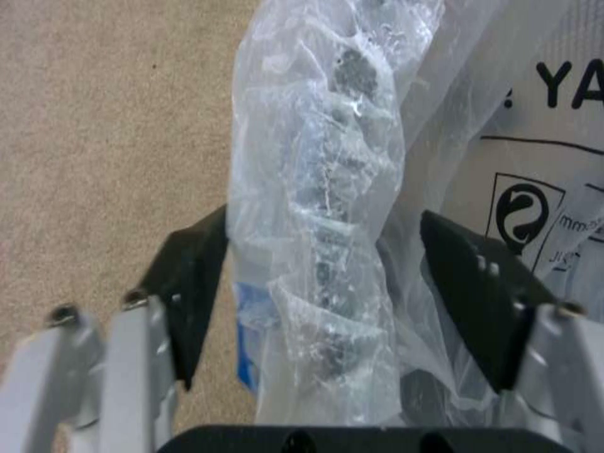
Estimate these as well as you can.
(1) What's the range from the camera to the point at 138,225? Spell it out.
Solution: thirty-five centimetres
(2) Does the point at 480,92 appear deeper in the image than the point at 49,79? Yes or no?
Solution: no
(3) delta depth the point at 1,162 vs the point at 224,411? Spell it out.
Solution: six centimetres
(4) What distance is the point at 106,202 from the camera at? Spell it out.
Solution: thirty-six centimetres
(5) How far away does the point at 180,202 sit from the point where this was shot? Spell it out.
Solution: thirty-six centimetres
